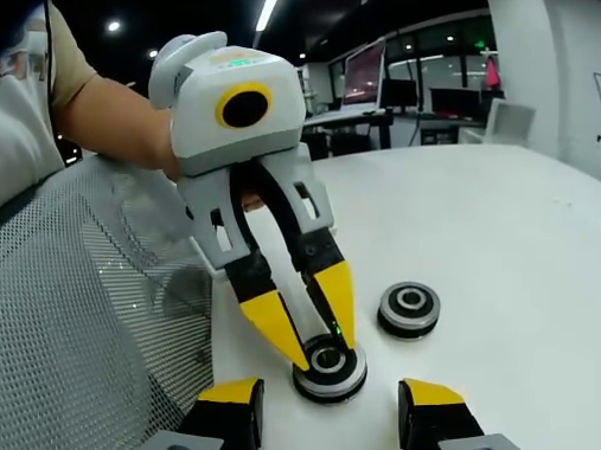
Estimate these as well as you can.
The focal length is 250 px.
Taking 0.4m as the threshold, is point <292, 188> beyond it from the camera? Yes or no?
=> no
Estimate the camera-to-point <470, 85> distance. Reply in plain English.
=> Point <470, 85> sits about 2.401m away.
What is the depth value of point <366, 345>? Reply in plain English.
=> Somewhere near 0.146m.
